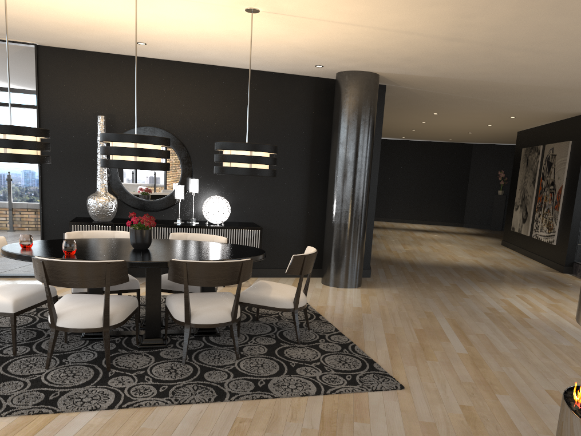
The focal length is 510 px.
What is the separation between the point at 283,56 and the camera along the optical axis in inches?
232

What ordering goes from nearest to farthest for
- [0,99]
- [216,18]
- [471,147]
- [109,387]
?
[109,387], [216,18], [0,99], [471,147]

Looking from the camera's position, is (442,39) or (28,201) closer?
(442,39)

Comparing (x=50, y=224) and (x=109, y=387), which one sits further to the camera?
(x=50, y=224)

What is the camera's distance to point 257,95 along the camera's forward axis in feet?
22.2

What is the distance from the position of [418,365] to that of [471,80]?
4.12m

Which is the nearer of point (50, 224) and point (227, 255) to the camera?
point (227, 255)

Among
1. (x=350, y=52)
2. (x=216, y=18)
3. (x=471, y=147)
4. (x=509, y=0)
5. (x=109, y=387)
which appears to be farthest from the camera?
(x=471, y=147)

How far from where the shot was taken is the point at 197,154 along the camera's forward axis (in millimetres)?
6624

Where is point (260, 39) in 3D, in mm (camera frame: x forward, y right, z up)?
(5172, -299, 1751)

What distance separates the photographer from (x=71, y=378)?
3.32m

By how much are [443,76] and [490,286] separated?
3.05 metres

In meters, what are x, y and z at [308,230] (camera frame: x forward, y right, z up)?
(7.13, 0.25, -0.19)

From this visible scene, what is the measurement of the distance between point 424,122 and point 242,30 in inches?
293

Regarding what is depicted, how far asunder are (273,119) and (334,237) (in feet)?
5.76

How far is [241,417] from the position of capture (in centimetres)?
294

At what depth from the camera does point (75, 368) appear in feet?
11.4

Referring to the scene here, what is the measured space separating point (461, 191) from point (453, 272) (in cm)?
928

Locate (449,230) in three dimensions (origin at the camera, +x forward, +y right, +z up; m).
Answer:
(15.57, 4.89, -0.39)

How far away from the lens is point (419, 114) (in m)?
10.2

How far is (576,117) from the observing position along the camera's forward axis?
29.9 feet

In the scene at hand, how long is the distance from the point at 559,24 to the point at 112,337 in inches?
173

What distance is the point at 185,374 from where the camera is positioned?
348 centimetres
